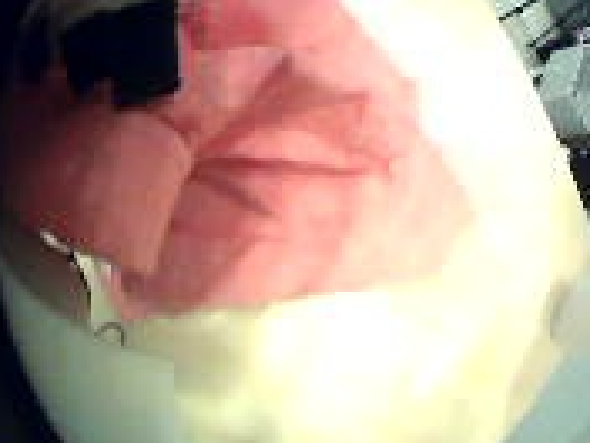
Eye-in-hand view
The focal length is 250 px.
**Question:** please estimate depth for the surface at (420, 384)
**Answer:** 27.2 cm

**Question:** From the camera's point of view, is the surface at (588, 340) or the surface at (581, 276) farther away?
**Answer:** the surface at (581, 276)

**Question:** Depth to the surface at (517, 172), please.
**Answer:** 22.6 cm

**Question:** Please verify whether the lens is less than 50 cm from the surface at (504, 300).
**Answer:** yes

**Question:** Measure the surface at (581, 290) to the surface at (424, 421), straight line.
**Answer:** 36.1 cm

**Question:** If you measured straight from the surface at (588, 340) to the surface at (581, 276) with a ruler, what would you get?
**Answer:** 14.2 cm

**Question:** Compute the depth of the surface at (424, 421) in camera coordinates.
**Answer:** 28.7 cm

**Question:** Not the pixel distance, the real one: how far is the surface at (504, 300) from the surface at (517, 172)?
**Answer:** 18.7 cm

